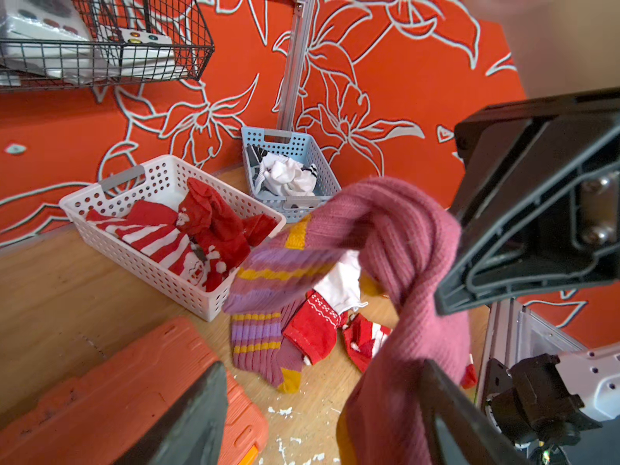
<question>Give the range difference of the point at <335, 343> relative to the point at <544, 197>. Measure in mm. Reply in plain English.</question>
<answer>The extra depth of the point at <335, 343> over the point at <544, 197> is 360 millimetres.</answer>
<question>Judge whether the purple sock at <400, 226> lies more than 47 millimetres away from the camera. Write 1 for yes and 0 for no.</question>
<answer>1</answer>
<question>Length of the straight line joining the point at <255, 82> and the purple sock at <400, 226> (mm)? Reply in plain English.</question>
<answer>The estimated distance from the purple sock at <400, 226> to the point at <255, 82> is 712 millimetres.</answer>
<question>Please give distance of the point at <79, 238> from the point at <101, 348>. Measure in mm. Reply in plain English.</question>
<answer>The estimated distance from the point at <101, 348> to the point at <79, 238> is 209 millimetres.</answer>
<question>How far is the point at <199, 221> from me, looking through this camera (mm)? Reply in plain English.</question>
<answer>The distance from the camera to the point at <199, 221> is 447 millimetres.</answer>
<question>Which is closest to the camera between the point at <613, 217> and the point at <101, 348>? Reply in plain English.</question>
<answer>Of the point at <101, 348> and the point at <613, 217>, the one nearer the lens is the point at <613, 217>.</answer>
<question>Looking at this photo, what's the depth of the point at <255, 82> (mm)? Reply in plain English.</question>
<answer>The range from the camera to the point at <255, 82> is 676 millimetres.</answer>
<question>Is the point at <79, 238> more distant from the camera than 200 millimetres? Write 1 for yes and 0 for no.</question>
<answer>1</answer>
